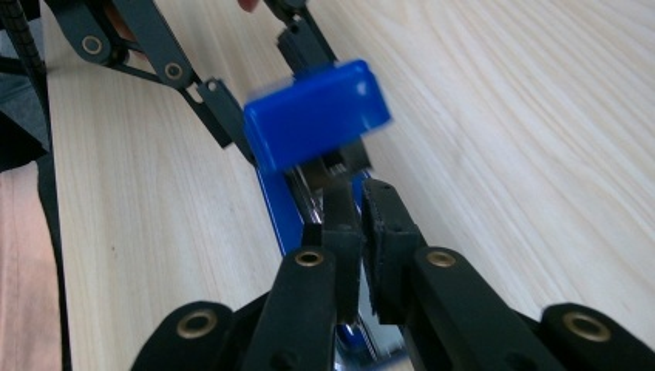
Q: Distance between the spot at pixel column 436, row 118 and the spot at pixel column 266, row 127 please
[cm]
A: Roughly 12.1 centimeters.
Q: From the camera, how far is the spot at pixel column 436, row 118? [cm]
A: It's 18.4 centimeters away.
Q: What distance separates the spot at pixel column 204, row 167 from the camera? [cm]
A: Close to 19.3 centimeters.
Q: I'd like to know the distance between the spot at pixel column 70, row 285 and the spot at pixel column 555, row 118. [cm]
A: Roughly 27.2 centimeters.
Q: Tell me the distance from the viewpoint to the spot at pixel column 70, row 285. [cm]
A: Estimated at 17.9 centimeters.
